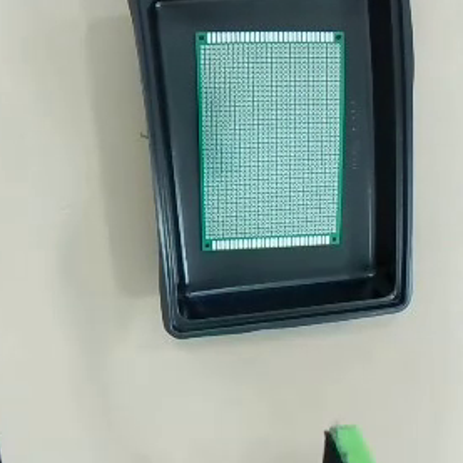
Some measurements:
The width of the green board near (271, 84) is 0.078 meters.
